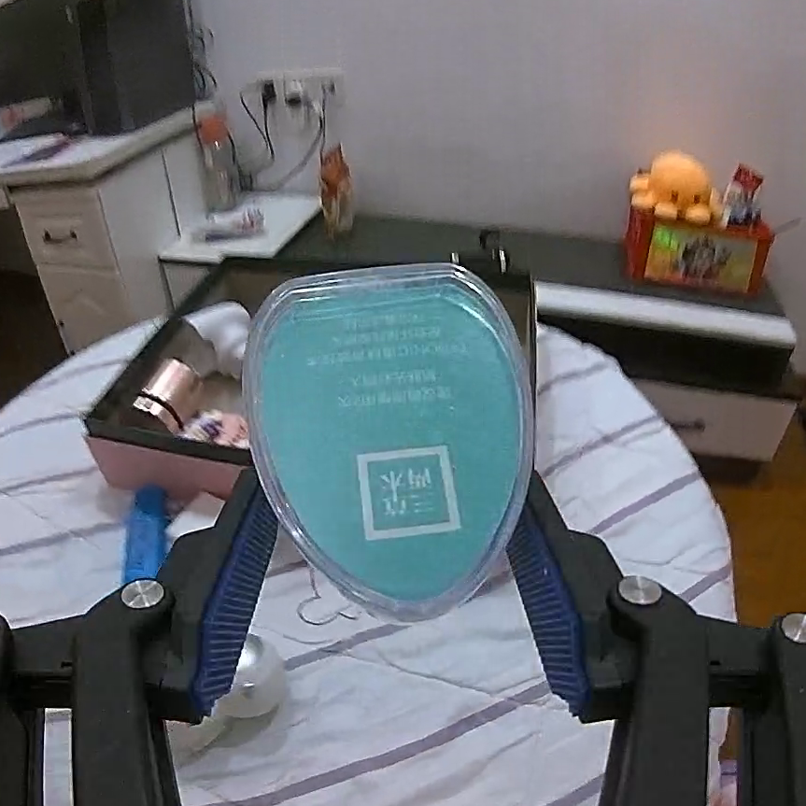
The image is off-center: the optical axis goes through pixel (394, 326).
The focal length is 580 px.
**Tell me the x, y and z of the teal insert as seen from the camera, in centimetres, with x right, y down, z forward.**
(0.0, 0.8, 9.6)

